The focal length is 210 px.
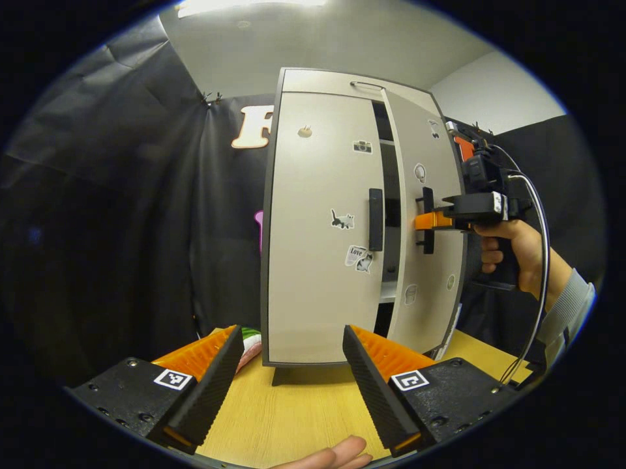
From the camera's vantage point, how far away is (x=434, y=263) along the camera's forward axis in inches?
14.07

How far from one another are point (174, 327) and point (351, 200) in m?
0.78

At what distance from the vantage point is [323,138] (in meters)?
0.42

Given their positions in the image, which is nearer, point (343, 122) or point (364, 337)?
point (364, 337)

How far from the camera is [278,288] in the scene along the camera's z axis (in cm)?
39.6

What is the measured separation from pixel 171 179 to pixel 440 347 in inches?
41.47

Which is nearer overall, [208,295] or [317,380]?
[317,380]

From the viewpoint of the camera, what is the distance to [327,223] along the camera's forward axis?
40.9 centimetres

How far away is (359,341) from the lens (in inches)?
4.69

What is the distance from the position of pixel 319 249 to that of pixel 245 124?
742mm

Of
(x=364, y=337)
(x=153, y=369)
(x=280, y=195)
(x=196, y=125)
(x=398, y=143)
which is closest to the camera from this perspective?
(x=153, y=369)

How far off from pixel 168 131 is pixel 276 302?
2.360 feet

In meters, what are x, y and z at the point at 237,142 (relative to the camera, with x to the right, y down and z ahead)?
(-0.311, -0.445, 0.758)

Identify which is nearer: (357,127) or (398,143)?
(398,143)

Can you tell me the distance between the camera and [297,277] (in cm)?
40.1

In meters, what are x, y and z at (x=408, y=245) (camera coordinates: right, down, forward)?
(0.155, 0.019, 0.313)

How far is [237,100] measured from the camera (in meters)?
0.78

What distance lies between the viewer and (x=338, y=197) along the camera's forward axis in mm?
413

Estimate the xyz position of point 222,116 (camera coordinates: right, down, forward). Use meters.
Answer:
(-0.412, -0.642, 0.774)

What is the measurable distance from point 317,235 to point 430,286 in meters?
0.26

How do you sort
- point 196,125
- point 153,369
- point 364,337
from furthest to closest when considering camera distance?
point 196,125 > point 364,337 > point 153,369

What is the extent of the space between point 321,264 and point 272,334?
0.20 metres

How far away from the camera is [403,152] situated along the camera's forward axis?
0.31 metres
